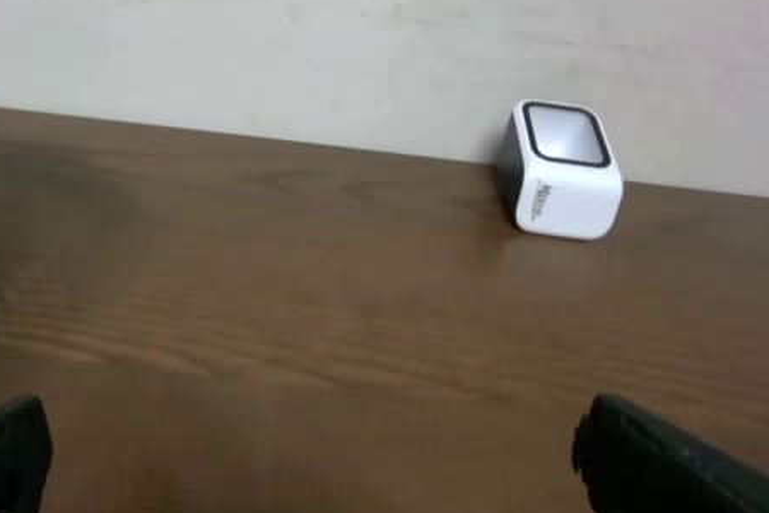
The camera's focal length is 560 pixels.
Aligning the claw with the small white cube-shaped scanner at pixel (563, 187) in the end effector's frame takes 9 in to the right and 4 in down.
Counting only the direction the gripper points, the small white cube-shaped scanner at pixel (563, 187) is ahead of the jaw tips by 15 in.
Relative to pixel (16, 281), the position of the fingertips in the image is lower.
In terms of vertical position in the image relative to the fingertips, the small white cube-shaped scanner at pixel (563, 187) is further up.
